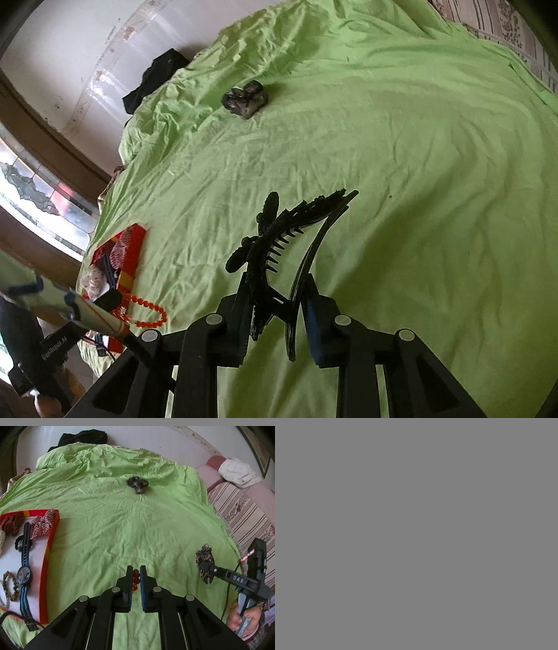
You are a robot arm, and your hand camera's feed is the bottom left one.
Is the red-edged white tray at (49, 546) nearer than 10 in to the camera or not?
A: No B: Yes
B
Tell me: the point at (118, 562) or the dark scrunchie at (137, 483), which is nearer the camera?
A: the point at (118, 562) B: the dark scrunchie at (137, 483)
A
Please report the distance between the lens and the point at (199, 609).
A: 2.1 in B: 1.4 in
A
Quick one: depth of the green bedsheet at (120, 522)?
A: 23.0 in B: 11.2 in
B
